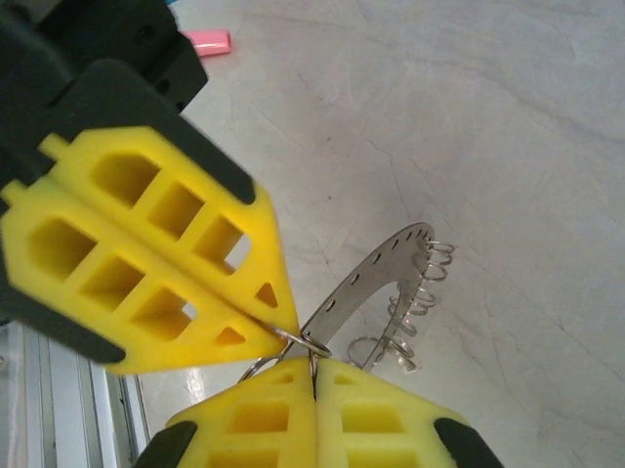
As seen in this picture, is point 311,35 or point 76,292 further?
point 311,35

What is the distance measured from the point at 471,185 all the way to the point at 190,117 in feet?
0.864

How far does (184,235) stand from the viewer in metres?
0.079

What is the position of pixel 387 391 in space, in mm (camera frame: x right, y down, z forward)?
(15, 30, 72)

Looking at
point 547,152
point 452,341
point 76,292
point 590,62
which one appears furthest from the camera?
point 590,62

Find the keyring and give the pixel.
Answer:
[376, 268]

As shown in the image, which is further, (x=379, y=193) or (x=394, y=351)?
(x=379, y=193)

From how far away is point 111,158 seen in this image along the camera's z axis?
0.074 meters

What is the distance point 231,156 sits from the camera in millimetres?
338

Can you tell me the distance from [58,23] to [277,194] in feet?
0.736

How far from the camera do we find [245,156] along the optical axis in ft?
1.100

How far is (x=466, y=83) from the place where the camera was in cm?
32.9

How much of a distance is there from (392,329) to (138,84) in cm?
20.3

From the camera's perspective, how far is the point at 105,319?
7.6cm

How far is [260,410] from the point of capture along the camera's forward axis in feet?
0.234

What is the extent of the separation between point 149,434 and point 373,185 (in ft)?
0.750

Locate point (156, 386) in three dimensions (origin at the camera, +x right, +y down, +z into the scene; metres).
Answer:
(-0.100, 0.100, 0.252)

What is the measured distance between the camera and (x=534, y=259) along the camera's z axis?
246mm
